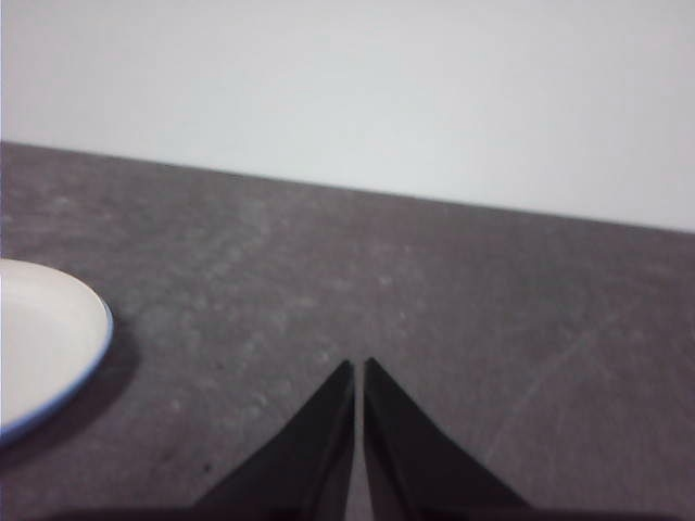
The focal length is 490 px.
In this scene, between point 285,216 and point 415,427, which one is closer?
point 415,427

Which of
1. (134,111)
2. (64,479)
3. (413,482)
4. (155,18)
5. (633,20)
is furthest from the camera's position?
(134,111)

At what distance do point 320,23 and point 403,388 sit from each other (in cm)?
51.3

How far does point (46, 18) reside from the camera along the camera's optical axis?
70.5 cm

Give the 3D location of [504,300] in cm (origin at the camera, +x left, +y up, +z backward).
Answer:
(-14.2, -3.9, -46.9)

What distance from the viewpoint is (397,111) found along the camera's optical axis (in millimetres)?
682

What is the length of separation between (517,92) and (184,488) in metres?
0.598

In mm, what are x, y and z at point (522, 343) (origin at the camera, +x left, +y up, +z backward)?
(-138, -70, -406)

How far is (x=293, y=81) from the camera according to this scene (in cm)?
68.8

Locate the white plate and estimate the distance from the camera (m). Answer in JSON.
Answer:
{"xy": [38, 342], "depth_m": 0.336}

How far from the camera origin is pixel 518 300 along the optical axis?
0.471 metres

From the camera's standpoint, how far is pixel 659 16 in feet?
1.922

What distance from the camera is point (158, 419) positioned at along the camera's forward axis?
0.297 meters

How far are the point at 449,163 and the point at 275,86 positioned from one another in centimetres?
27.0

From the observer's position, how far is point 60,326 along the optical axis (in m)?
0.349

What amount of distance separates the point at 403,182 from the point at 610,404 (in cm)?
44.9

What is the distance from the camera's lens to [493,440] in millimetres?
306

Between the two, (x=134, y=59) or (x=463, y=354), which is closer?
(x=463, y=354)
